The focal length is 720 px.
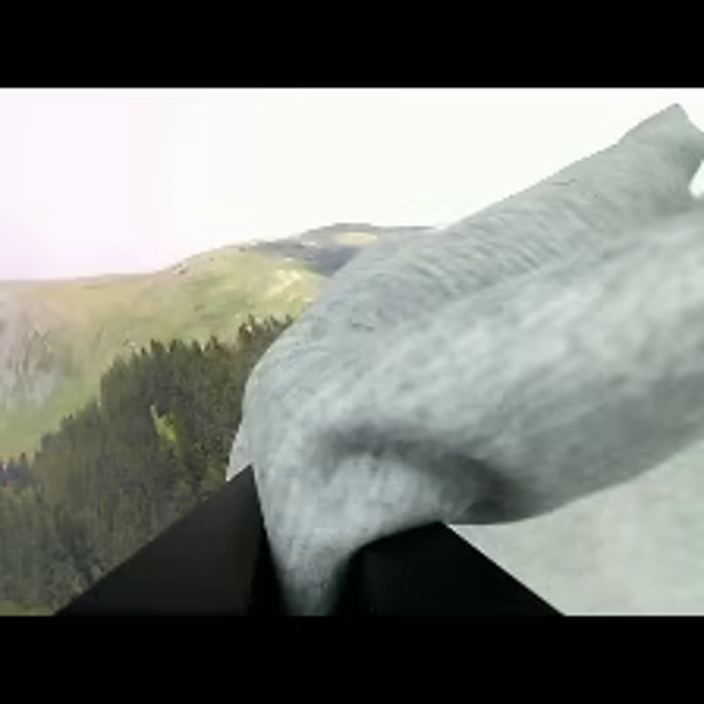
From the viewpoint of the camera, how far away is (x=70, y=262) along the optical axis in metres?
0.62
